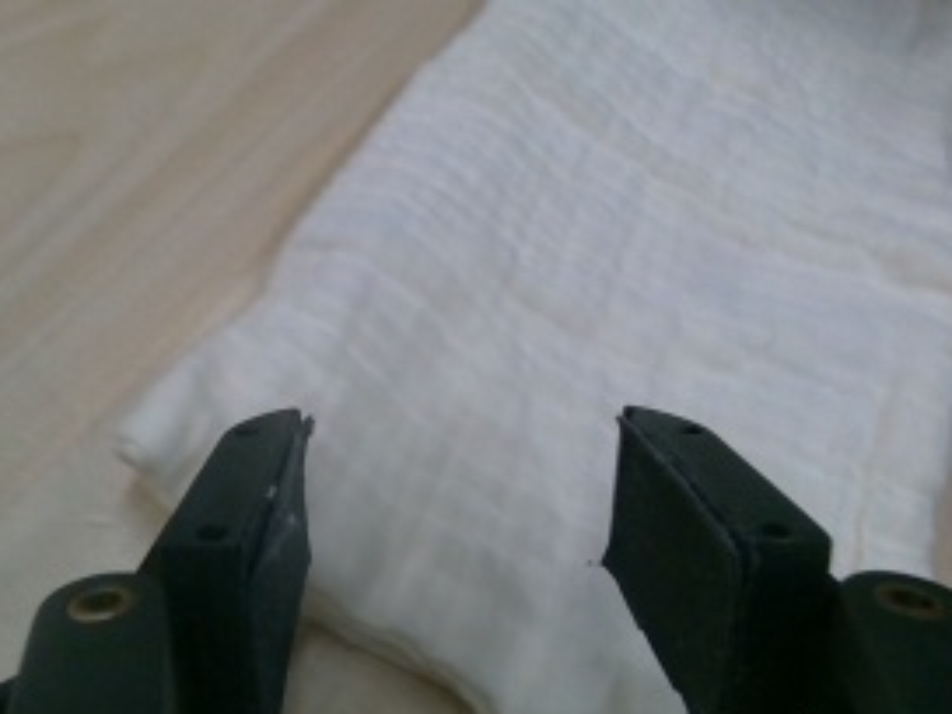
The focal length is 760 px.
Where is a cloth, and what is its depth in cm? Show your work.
Position in the image: (649, 215)
Endpoints: (365, 144), (939, 488)
Size in the image = √((939 - 365)² + (488 - 144)²) = 669 px
True size ≈ 13.9 cm
Distance = focal length · true size / size in the image = 760 · 13.9 / 669 = 15.8 cm
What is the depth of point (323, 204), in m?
0.152
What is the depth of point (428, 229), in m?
0.151
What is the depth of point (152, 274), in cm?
14.1
